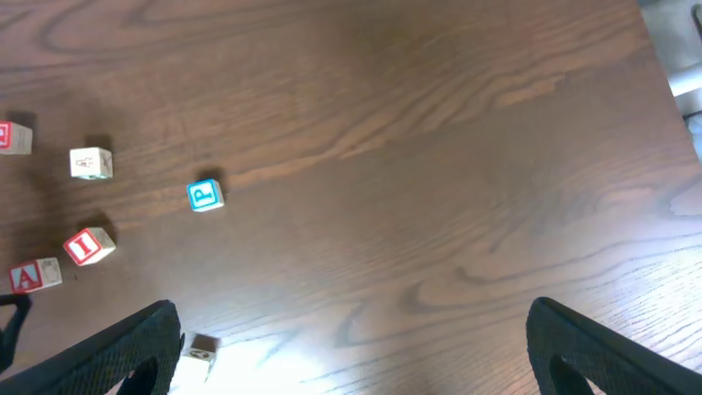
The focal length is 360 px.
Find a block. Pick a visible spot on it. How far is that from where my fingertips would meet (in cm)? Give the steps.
Where the fingertips would meet: at (346, 326), depth ≈ 9.5 cm
Block: at (35, 273), depth ≈ 37.5 cm
Forward = object depth − fingertip depth = 37.5 − 9.5 = 28.0 cm
Right of the fingertips ≈ -33.2 cm
Down from the fingertips ≈ 4.8 cm
Distance = √(forward² + right² + down²) = √(28.0² + (-33.2)² + 4.8²) = 43.7 cm
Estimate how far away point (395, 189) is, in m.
0.459
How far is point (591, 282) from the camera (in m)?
0.480
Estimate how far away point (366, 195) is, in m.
0.454
